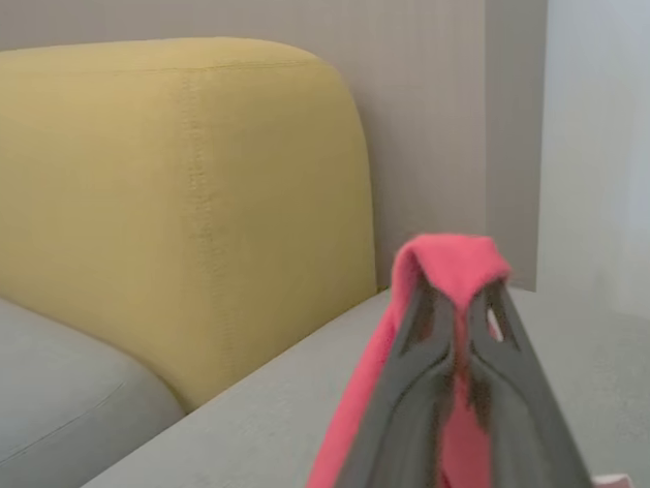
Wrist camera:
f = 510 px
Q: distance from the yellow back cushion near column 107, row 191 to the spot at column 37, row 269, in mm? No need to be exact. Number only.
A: 263
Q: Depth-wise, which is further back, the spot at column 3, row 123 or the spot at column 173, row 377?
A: spot at column 3, row 123
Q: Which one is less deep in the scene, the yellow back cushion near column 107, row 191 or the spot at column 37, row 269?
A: yellow back cushion near column 107, row 191
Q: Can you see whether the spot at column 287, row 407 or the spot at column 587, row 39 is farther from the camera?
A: spot at column 587, row 39
